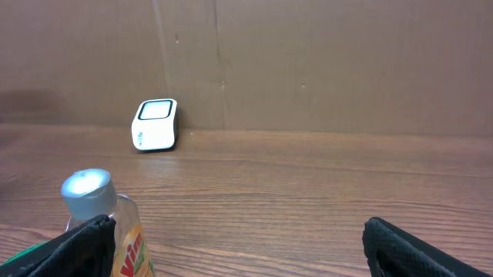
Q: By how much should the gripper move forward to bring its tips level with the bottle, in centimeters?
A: Close to 6.3 cm.
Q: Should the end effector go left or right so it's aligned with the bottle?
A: Left!
